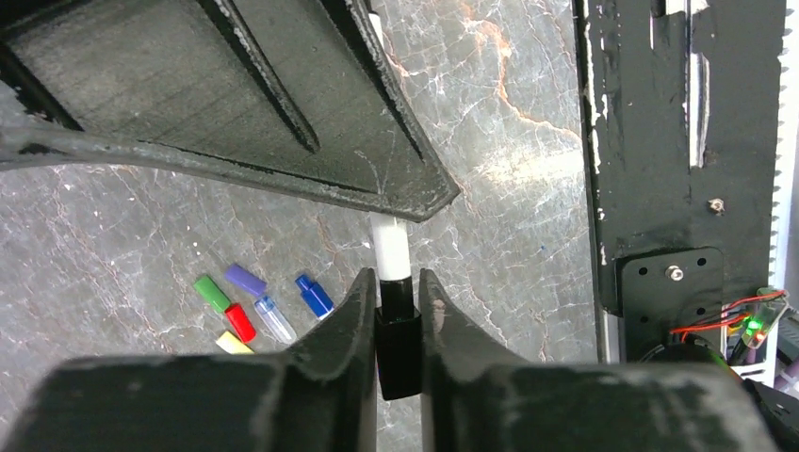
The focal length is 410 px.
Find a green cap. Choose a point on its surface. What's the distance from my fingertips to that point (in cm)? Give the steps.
Where the fingertips would meet: pixel (400, 278), depth ≈ 14.9 cm
Green cap: pixel (206, 287), depth ≈ 31.1 cm
Forward = object depth − fingertip depth = 31.1 − 14.9 = 16.2 cm
Right of the fingertips ≈ -15.1 cm
Down from the fingertips ≈ 2.8 cm
Total distance = √(forward² + right² + down²) = √(16.2² + (-15.1)² + 2.8²) = 22.3 cm
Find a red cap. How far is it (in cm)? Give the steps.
Pixel: (234, 313)
Edge pixels: (231, 306), (251, 340)
Apparent size = √((251 − 231)² + (340 − 306)²) = 39 px
Actual size ≈ 3.3 cm
Distance from the camera = focal length × actual size ÷ apparent size = 410 × 3.3 ÷ 39 = 34.7 cm
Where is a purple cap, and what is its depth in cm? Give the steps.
Pixel: (239, 277)
Edge pixels: (228, 269), (264, 292)
Apparent size = √((264 − 228)² + (292 − 269)²) = 43 px
Actual size ≈ 3.2 cm
Distance from the camera = focal length × actual size ÷ apparent size = 410 × 3.2 ÷ 43 = 30.5 cm
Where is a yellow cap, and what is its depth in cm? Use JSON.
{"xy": [228, 341], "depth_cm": 32.9}
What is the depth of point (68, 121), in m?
0.068
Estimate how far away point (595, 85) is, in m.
0.261
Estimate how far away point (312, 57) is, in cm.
8.5
